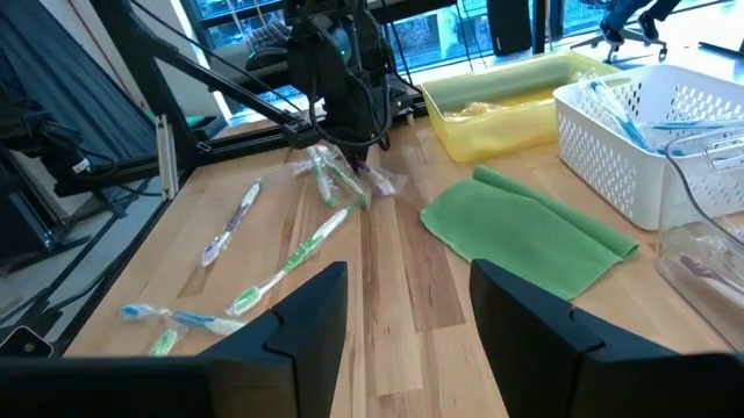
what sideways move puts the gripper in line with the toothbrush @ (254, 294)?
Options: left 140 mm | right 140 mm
left 140 mm
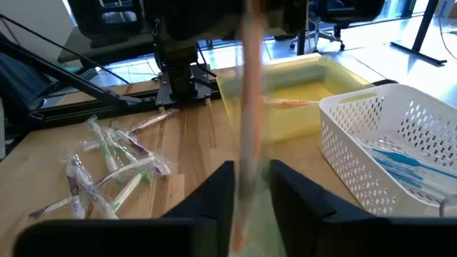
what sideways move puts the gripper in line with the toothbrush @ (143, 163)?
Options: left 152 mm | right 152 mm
left 152 mm
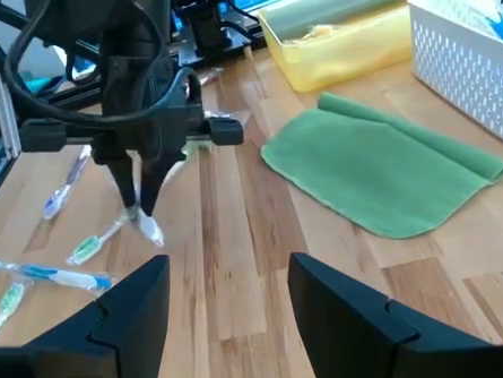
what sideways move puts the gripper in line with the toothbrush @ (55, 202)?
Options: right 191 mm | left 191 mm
left 191 mm
